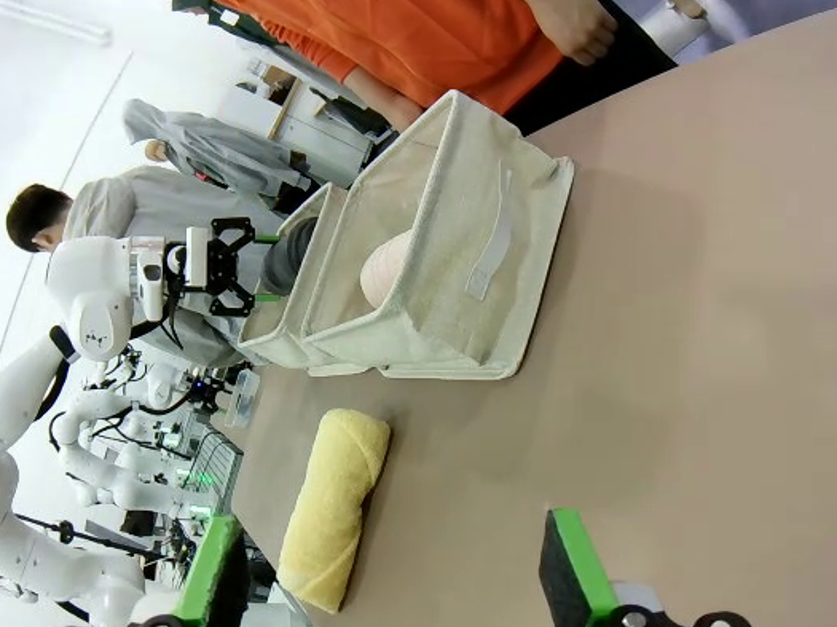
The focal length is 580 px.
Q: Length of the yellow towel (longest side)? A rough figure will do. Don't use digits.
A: two hundred eleven millimetres
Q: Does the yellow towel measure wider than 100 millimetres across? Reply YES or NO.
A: NO
